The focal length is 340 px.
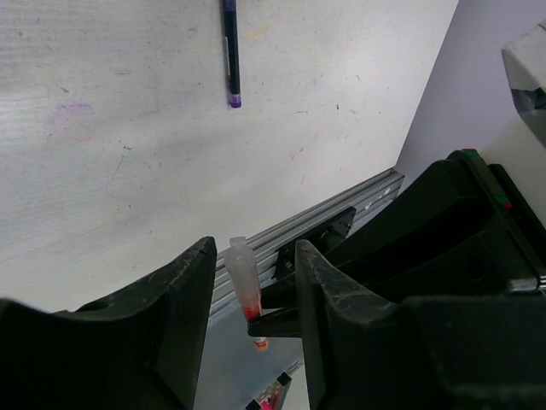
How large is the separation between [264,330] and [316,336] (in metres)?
0.10

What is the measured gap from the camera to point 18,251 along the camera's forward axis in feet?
0.74

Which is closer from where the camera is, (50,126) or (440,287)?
(440,287)

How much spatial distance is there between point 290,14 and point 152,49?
5.33 inches

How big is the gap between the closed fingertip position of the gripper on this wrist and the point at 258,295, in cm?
2.5

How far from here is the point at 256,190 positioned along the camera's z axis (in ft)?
1.26

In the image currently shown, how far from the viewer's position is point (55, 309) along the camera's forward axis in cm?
27.0

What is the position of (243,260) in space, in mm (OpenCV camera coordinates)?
(-10, 21, 139)

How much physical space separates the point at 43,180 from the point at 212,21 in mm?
161

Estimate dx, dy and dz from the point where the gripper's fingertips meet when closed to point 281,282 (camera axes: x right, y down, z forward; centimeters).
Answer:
(1.3, 2.1, 2.2)

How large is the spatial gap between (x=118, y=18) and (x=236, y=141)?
14.7 centimetres

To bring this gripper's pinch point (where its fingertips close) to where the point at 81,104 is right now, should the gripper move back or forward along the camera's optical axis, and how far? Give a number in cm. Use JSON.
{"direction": "forward", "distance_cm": 5.9}

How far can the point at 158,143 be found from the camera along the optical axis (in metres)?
0.26

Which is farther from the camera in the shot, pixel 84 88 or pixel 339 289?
pixel 84 88

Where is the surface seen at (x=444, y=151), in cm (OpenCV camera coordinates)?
(35.0, -11.2, 65.7)

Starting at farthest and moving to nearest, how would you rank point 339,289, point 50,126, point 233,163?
point 233,163 → point 50,126 → point 339,289

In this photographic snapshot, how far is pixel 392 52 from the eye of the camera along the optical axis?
0.45 metres

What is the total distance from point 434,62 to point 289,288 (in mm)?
607

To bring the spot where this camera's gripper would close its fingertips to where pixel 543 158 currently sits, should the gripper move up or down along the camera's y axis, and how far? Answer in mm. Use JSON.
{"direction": "up", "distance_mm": 35}

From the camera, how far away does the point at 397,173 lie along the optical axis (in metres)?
0.73

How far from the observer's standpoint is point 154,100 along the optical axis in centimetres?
24.2

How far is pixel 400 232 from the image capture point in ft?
0.46

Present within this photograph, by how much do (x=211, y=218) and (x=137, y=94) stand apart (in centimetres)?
15.4

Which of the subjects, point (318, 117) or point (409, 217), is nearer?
point (409, 217)

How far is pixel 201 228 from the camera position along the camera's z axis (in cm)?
35.0

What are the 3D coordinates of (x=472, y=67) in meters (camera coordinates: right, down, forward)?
(0.355, -0.243, 0.571)

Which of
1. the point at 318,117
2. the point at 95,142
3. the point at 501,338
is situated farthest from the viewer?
the point at 318,117
